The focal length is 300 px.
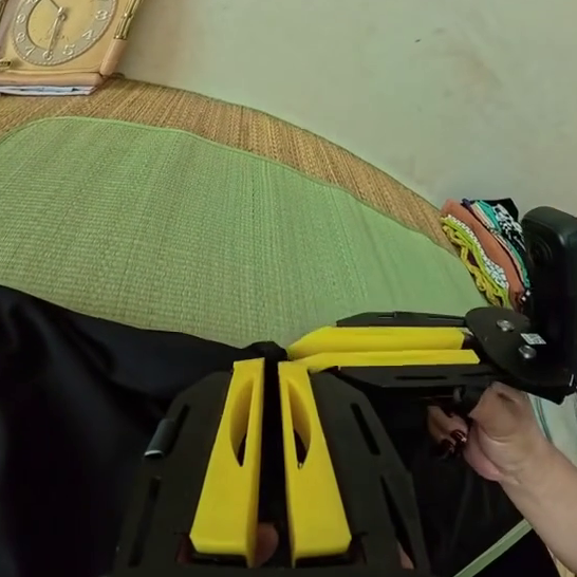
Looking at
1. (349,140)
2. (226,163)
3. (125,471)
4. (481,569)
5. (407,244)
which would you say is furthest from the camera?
(349,140)

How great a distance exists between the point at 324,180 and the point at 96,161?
56.7 cm

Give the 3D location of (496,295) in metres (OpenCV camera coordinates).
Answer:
(0.744, -0.021, 0.941)

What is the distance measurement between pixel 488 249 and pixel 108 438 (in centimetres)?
127.5

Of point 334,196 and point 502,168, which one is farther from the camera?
point 502,168

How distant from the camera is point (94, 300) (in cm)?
32.0

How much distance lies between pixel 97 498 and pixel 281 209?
57.6 centimetres

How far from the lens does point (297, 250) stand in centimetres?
55.7

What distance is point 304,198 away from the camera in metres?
0.701

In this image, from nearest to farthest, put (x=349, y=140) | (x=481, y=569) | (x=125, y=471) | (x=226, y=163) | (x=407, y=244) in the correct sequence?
(x=125, y=471)
(x=481, y=569)
(x=226, y=163)
(x=407, y=244)
(x=349, y=140)

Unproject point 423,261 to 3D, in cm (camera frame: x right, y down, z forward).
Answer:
(38.8, -9.3, 83.3)

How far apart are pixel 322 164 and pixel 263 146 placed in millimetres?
199

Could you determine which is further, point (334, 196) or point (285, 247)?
point (334, 196)

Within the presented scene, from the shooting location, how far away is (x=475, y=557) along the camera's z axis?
283mm

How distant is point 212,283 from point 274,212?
0.245 metres

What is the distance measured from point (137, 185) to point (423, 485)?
657 mm

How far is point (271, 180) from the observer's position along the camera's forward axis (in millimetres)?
681

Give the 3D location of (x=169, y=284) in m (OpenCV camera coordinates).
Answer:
(-0.158, -0.010, 0.383)

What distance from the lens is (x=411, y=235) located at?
0.912 metres

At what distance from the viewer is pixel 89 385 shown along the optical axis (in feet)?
0.712

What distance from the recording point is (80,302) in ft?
1.016

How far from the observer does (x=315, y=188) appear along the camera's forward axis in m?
0.760

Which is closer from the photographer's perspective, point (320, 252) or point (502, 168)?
point (320, 252)
